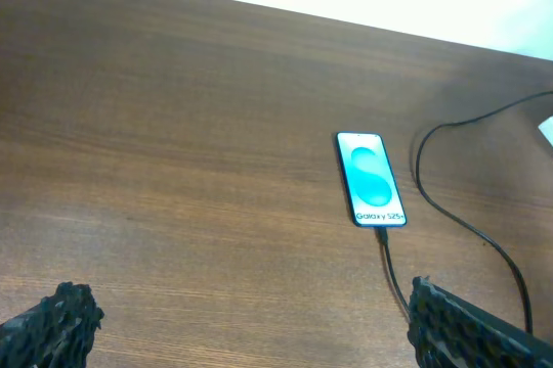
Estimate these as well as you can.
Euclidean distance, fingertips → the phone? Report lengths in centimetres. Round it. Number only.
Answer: 40
